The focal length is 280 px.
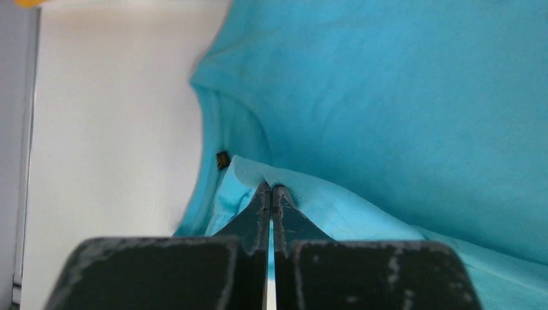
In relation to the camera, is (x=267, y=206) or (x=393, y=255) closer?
(x=393, y=255)

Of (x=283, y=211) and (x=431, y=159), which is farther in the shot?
(x=431, y=159)

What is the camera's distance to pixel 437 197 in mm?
243

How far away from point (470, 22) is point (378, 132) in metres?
0.114

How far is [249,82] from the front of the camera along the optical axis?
0.877 ft

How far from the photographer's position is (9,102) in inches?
13.00

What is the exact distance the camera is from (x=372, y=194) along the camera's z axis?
254 mm

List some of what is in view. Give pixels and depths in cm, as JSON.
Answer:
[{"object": "blue shirt", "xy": [401, 90], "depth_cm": 24.0}]

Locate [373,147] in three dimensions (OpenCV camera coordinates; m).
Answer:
(0.088, -0.007, 0.250)

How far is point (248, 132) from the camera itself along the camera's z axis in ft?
0.892

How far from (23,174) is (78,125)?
106mm

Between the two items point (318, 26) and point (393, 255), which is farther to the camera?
point (318, 26)

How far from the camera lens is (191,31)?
0.276 m

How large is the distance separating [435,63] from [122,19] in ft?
1.014

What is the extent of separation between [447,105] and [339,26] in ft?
0.379

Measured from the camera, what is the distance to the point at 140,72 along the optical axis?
29.2 cm

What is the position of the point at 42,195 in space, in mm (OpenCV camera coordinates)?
(-287, 49, 338)

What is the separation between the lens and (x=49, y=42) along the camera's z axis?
313mm
